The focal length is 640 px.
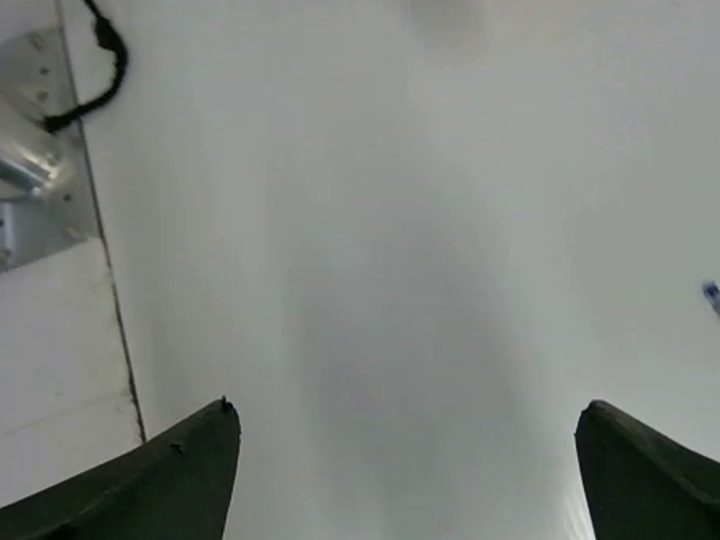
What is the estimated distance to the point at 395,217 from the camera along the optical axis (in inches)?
18.33

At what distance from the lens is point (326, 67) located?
1.684ft

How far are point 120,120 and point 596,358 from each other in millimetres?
416

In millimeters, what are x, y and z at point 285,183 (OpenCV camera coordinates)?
(-55, -64, 495)

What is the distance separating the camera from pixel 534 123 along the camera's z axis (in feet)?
1.51

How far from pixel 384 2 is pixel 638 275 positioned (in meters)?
0.29

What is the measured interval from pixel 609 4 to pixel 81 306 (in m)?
0.46

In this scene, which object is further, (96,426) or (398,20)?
(398,20)

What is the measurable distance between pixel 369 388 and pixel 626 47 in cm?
30.8

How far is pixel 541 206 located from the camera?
44.1cm

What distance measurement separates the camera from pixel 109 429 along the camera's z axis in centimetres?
47.0

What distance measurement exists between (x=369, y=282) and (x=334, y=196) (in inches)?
2.85

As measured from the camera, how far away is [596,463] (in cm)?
12.8

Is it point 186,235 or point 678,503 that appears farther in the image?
point 186,235

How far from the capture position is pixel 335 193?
482 mm

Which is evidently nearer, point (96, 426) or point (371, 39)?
point (96, 426)

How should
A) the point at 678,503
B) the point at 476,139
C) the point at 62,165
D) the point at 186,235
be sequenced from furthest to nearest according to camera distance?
the point at 62,165 → the point at 186,235 → the point at 476,139 → the point at 678,503

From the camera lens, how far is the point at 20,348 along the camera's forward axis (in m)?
0.51

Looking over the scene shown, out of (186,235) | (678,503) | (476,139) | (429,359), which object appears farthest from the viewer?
(186,235)

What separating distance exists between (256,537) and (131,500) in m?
0.37

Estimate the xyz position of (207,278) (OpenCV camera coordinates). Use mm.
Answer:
(-112, 8, 488)

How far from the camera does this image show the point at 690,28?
45.1cm

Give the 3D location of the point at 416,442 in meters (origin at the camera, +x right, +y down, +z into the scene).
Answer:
(0.038, 0.116, 0.418)
